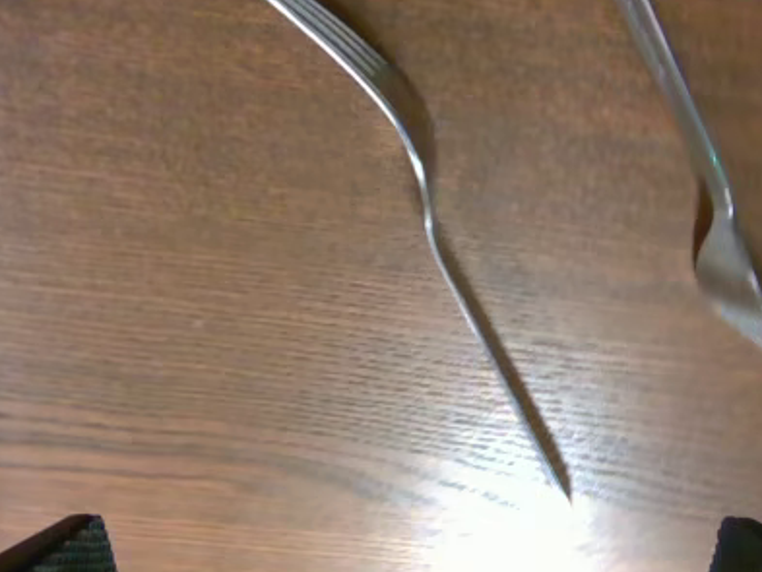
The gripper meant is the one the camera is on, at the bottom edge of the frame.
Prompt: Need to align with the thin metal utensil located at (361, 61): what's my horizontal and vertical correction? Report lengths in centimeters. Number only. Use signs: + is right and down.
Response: -1.2, -6.4

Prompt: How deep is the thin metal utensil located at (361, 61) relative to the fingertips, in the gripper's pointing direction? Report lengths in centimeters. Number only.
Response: 10.4

